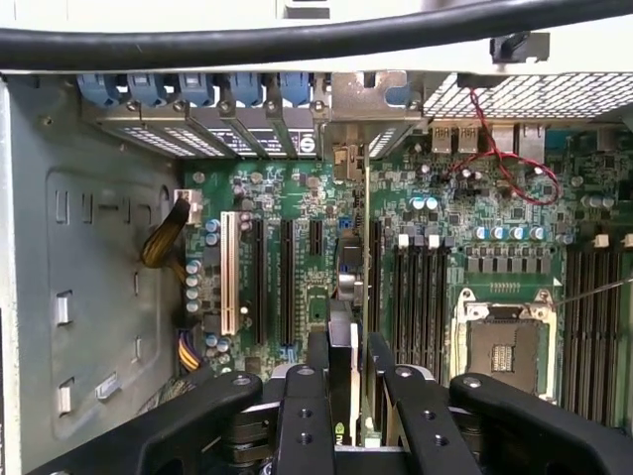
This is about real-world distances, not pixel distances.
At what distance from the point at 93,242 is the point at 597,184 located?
32.4 centimetres

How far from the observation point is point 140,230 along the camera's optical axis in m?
0.233

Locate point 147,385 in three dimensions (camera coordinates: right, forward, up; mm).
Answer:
(-106, 242, -93)

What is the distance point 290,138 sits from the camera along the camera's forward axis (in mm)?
218

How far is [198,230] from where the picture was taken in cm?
28.3

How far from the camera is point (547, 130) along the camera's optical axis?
0.262 metres

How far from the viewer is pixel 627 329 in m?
0.280

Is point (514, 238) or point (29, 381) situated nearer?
point (29, 381)

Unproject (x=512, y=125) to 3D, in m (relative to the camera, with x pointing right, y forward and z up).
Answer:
(0.124, 0.247, 0.071)

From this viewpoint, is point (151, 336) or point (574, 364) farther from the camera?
point (574, 364)

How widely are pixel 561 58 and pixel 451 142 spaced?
139 mm

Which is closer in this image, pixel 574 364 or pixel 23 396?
pixel 23 396

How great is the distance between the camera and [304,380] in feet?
0.350

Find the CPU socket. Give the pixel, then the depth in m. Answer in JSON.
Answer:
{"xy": [504, 345], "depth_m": 0.281}

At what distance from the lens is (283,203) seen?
0.925 feet

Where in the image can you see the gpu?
[344, 296]

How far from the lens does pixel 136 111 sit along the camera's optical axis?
170 mm

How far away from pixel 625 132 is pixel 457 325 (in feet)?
0.553
